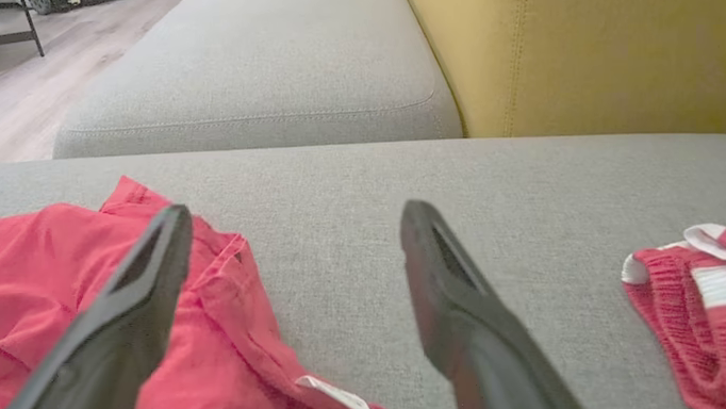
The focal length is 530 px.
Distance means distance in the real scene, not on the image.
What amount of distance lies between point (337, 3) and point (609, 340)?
840mm

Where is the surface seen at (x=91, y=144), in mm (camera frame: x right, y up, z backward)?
(-358, 79, -646)

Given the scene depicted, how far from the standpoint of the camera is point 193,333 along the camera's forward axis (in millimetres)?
206

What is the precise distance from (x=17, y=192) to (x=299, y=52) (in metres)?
0.434

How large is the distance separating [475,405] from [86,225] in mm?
223

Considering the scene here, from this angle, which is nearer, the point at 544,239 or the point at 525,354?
the point at 525,354

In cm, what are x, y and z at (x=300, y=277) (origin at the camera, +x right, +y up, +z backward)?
(-3.9, -4.5, -32.3)

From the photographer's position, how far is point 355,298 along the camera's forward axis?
307mm

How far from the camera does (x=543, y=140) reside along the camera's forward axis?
0.493 m

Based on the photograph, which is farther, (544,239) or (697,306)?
(544,239)

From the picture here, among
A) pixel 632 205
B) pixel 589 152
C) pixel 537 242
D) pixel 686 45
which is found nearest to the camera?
pixel 537 242

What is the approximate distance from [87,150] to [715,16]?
28.36 inches

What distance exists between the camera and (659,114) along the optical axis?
60.2 centimetres

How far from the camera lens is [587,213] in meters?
0.375

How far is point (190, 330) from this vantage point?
0.207m

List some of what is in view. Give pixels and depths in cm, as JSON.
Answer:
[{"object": "garment", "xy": [54, 294], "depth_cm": 24.3}]

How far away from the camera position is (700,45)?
0.560m

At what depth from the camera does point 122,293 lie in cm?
7.9
